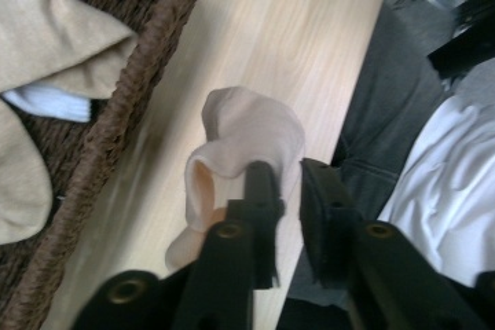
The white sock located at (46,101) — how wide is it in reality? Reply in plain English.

Close to 2.0 centimeters.

